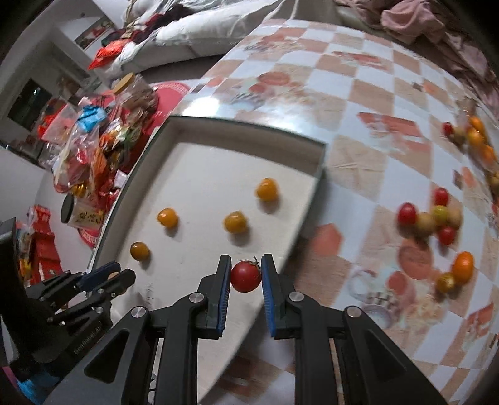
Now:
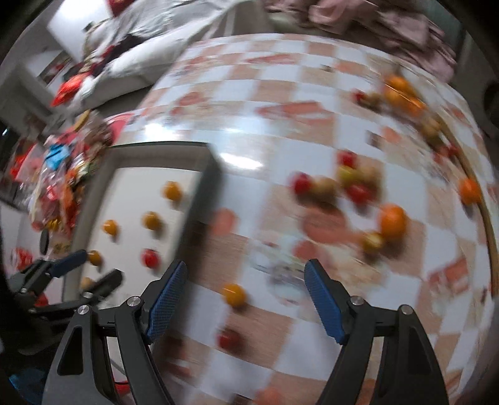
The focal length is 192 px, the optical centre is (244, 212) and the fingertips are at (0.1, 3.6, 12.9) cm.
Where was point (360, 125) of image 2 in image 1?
[447, 160]
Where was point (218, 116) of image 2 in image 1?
[317, 110]
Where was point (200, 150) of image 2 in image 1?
[311, 148]
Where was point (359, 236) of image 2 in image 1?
[437, 275]
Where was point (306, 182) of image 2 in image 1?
[414, 214]
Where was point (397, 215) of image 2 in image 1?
[469, 262]
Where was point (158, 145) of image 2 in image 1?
[244, 126]
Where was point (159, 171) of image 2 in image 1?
[239, 158]
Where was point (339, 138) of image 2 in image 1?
[432, 169]
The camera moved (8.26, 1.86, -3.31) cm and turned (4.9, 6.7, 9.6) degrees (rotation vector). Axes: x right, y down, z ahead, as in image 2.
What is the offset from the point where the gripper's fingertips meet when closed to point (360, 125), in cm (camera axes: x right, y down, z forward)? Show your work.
Match in image 1: (447, 160)
Lens distortion: too large to triangulate
Depth ≈ 20.3 cm
Right of the camera ≈ 15.5 cm
Down from the camera ≈ -11.6 cm
From the fingertips = (right, down, depth) - fingertips = (15.5, -11.6, 20.3) - (0.1, 3.6, 12.9) = (15.4, -15.2, 7.4) cm
If I closed now, would that point be between the fingertips? no
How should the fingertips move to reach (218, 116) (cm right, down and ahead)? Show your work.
Match in image 1: (317, 110)
Lens distortion: too large to triangulate
Depth ≈ 25.7 cm
Right of the camera ≈ -3.8 cm
Down from the camera ≈ -14.2 cm
From the fingertips = (right, down, depth) - fingertips = (-3.8, -14.2, 25.7) - (0.1, 3.6, 12.9) = (-3.9, -17.8, 12.8) cm
If I closed now, would that point be between the fingertips? no
